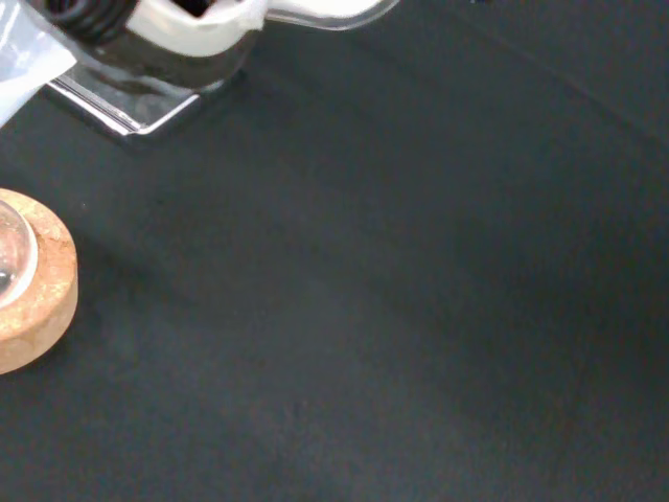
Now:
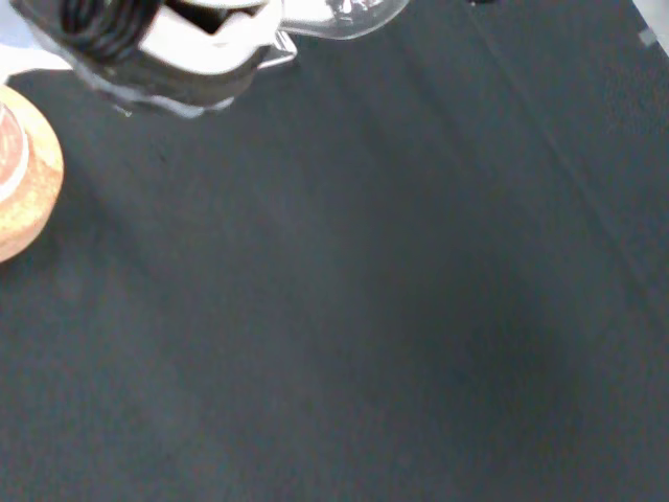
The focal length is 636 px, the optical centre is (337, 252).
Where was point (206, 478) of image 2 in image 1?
[325, 466]
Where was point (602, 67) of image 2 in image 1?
out of view
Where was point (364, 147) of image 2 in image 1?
[338, 120]
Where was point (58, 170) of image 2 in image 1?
[67, 240]
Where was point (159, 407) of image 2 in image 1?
[253, 419]
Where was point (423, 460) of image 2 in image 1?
[524, 374]
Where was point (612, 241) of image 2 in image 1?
[609, 111]
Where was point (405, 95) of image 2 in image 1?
[355, 61]
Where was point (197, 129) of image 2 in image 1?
[178, 163]
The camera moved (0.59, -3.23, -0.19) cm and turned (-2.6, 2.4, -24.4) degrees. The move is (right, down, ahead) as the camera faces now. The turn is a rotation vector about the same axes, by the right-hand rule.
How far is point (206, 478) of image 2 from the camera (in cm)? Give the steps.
Same point in image 1: (325, 466)
Lens distortion: small
With the camera's turn undone = (325, 466) rotated by (2.6, -2.4, 24.4) degrees = (219, 407)
Parallax in y = 407 - 478 = -71 px
Pixels from centre = 407 - 252 = 155 px
Depth = (focal length · move down - pixels from centre · move ahead) / parallax = (636 · (-3.23) - 155 · (-0.19)) / (-71) = (-2054.28 - (-29.45)) / (-71) = -2024.83 / (-71) = 28.5 cm
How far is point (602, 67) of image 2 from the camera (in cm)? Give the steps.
Same point in image 1: out of view, so can't triangulate
Depth ≈ 63.0 cm
